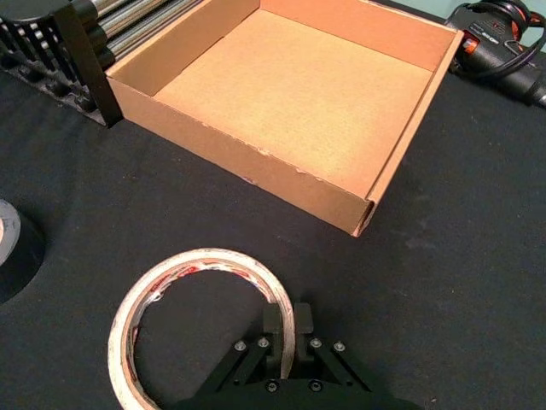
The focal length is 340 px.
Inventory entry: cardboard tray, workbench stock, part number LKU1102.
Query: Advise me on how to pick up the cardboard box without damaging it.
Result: Hold it gently by its side walls, without squeezing hard enough to crush the cardboard.
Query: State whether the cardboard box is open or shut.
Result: The cardboard box is open at the top.
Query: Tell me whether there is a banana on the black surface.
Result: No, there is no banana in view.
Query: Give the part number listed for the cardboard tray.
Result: LKU1102
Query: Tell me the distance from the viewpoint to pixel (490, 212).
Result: 22.3 centimetres
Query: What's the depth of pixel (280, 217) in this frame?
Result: 21.6 centimetres
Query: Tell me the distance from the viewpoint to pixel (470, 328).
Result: 18.2 centimetres
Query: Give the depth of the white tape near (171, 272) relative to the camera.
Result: 18.8 centimetres
